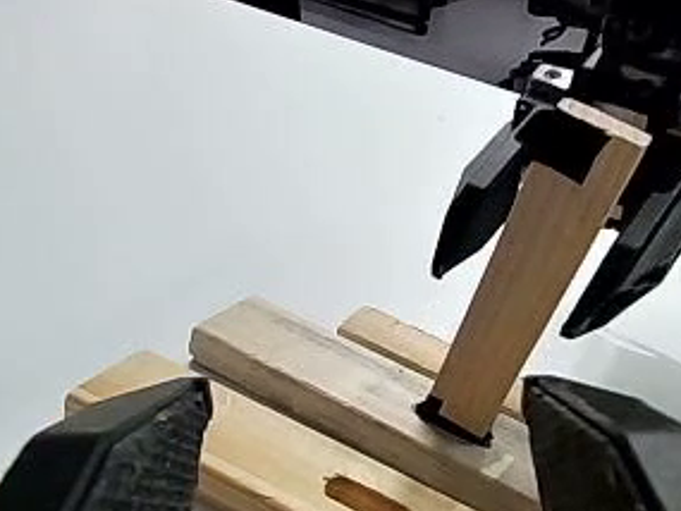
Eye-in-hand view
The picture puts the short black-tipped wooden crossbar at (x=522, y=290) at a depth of 22.7 cm.
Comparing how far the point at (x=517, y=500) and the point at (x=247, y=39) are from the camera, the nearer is the point at (x=517, y=500).
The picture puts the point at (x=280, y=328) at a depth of 29.2 cm.
